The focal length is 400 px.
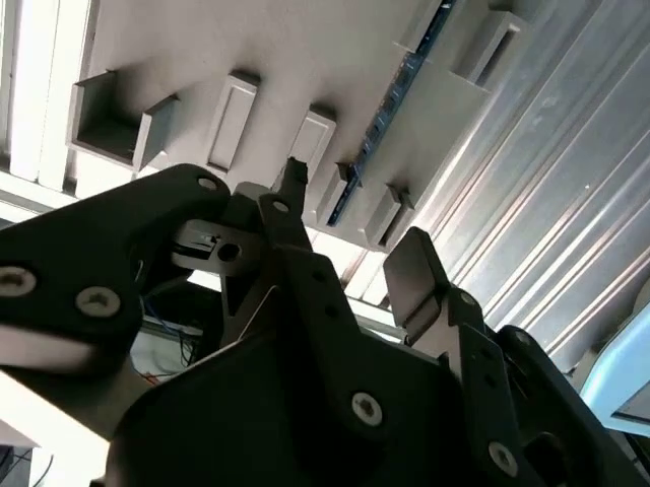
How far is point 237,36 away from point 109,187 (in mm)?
131

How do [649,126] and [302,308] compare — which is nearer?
[302,308]

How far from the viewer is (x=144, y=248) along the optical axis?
0.086 metres

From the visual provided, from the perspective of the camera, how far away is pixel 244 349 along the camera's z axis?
7.4 centimetres

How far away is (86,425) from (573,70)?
281 millimetres

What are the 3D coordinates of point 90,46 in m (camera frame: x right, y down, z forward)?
(-0.127, -0.106, 0.217)

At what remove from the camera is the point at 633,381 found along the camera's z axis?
1.029 feet

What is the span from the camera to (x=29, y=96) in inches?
9.17

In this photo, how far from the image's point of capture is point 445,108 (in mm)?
236

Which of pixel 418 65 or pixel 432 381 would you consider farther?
pixel 418 65

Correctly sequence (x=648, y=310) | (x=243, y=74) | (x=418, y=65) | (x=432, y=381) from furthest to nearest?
(x=648, y=310)
(x=243, y=74)
(x=418, y=65)
(x=432, y=381)

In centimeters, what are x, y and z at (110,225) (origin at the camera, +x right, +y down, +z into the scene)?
(-4.3, -0.3, 8.0)

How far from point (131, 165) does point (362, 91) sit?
132 mm

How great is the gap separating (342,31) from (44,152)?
19.8 cm

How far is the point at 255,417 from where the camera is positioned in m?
0.063

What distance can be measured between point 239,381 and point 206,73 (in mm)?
201

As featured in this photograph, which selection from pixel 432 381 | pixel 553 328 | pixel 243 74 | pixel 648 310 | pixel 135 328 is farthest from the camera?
pixel 553 328

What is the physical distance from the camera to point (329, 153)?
0.814 ft

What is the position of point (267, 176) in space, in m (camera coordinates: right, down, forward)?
(-0.035, -0.041, 0.255)

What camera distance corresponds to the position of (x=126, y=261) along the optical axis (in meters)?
0.074

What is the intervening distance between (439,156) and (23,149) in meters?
0.261

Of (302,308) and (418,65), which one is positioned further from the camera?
(418,65)

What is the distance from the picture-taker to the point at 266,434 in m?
0.061
